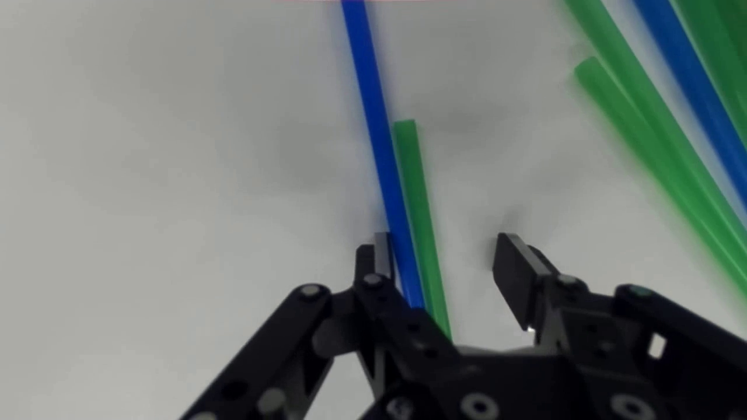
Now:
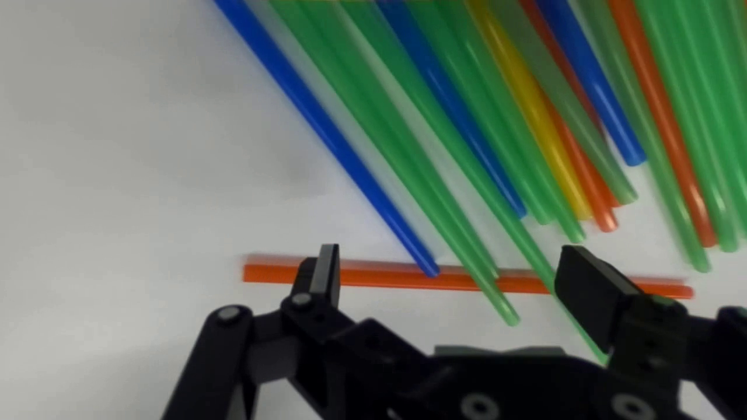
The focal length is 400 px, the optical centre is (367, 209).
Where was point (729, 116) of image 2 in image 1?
out of view
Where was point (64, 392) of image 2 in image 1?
out of view
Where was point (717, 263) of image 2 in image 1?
out of view
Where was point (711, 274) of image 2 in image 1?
out of view
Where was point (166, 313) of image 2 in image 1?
out of view
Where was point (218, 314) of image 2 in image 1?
on the gripper
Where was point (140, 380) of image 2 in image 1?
out of view
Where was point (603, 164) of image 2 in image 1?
out of view
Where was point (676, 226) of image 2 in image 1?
out of view
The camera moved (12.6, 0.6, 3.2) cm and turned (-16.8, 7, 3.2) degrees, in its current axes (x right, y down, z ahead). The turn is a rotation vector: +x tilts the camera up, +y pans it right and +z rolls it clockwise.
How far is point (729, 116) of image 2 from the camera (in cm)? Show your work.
In image 1: out of view, so can't triangulate
Depth by eye ≈ 17.5 cm
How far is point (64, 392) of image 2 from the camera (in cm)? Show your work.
In image 1: out of view, so can't triangulate
Depth by eye ≈ 21.4 cm
